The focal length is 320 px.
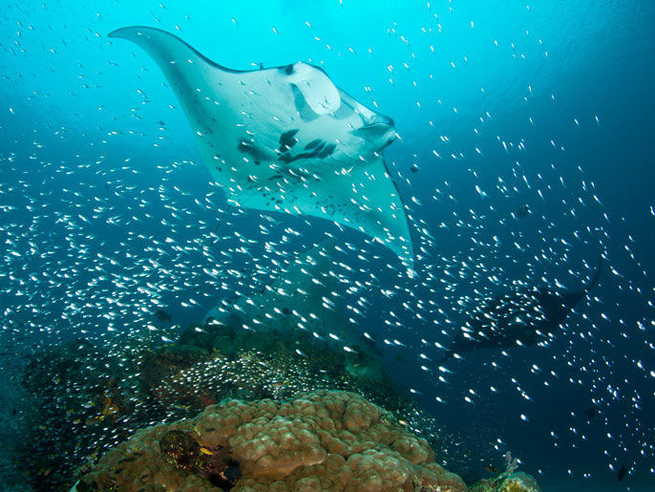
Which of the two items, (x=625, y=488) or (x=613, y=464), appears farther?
(x=613, y=464)

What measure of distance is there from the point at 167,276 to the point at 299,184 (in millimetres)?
3963

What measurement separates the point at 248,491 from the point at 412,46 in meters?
21.7

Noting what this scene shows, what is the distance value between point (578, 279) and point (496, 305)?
3328cm

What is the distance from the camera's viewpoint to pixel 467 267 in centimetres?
705

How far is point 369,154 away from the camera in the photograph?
6.57 meters

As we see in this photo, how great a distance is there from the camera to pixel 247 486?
2.71 m

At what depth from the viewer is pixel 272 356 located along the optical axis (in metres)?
7.48

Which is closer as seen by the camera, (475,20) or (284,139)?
(284,139)

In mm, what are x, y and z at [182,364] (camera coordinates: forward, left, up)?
(6930, 3151, -2580)

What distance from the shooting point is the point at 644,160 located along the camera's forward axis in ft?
81.8

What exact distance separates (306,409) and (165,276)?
572cm

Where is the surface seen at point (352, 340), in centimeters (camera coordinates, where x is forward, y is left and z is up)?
(977, -78, -291)

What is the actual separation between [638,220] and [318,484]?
38.9 meters

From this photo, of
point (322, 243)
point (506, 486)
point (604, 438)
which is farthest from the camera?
point (604, 438)

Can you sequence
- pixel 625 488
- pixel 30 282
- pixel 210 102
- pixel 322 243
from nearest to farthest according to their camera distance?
1. pixel 210 102
2. pixel 322 243
3. pixel 625 488
4. pixel 30 282

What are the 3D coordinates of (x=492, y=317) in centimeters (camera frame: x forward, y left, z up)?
(911, -475, -206)

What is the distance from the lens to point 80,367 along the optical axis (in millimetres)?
7398

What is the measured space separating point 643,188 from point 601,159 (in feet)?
20.3

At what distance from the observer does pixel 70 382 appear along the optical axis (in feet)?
22.7

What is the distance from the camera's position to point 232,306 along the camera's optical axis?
32.3 ft

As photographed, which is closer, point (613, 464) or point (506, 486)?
point (506, 486)

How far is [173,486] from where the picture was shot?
9.67ft
